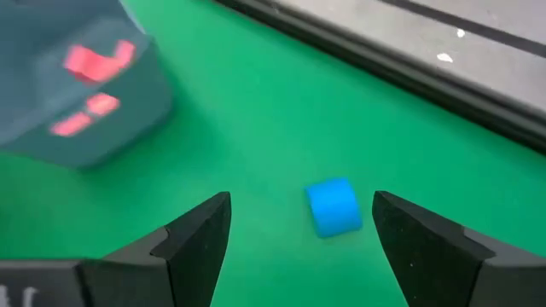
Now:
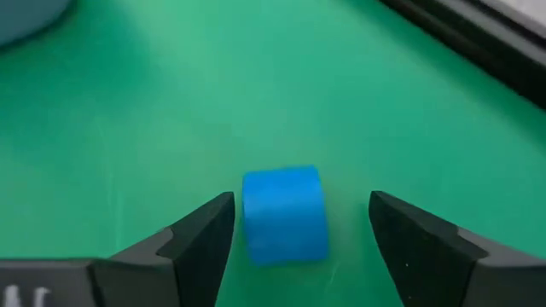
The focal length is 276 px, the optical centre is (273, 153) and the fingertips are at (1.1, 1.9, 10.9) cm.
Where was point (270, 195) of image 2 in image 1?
[324, 197]
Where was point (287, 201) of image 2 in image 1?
[334, 199]
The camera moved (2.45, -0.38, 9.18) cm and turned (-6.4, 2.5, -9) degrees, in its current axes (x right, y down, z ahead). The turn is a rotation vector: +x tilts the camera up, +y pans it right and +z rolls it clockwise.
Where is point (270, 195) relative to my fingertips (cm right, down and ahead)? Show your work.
Match in image 1: (324, 197)
Lens distortion: small
Without the rotation = (324, 197) rotated by (6.4, -2.5, 9) degrees = (306, 172)
Shift in x = 306 - 270 = 36 px
Pixels from centre = 306 - 273 = 33 px
Depth = (focal length * move right - pixels from centre * move ahead) / shift = (276 * 2.45 - 33 * 9.18) / 36 = (676.2 - 302.94) / 36 = 373.26 / 36 = 10.4 cm
Right of the camera = (x - centre x) * depth / focal length = (270 - 273) * 10.4 / 276 = -0.1 cm
Down from the camera = (y - centre y) * depth / focal length = (195 - 153) * 10.4 / 276 = 1.6 cm
From the fingertips = (right, down, depth) - fingertips = (-0.1, 1.6, 10.4) - (1.1, 1.9, 10.9) = (-1.2, -0.3, -0.5) cm
Between the fingers? yes
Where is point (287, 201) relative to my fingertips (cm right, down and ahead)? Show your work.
Match in image 1: (334, 199)
Lens distortion: small
Without the rotation = (334, 199) rotated by (6.4, -2.5, 9) degrees = (315, 175)
Shift in x = 315 - 287 = 28 px
Pixels from centre = 315 - 273 = 42 px
Depth = (focal length * move right - pixels from centre * move ahead) / shift = (276 * 2.45 - 42 * 9.18) / 28 = (676.2 - 385.56) / 28 = 290.64 / 28 = 10.4 cm
Right of the camera = (x - centre x) * depth / focal length = (287 - 273) * 10.4 / 276 = 0.5 cm
Down from the camera = (y - centre y) * depth / focal length = (201 - 153) * 10.4 / 276 = 1.8 cm
From the fingertips = (right, down, depth) - fingertips = (0.5, 1.8, 10.4) - (1.1, 1.9, 10.9) = (-0.6, -0.1, -0.5) cm
Between the fingers? yes
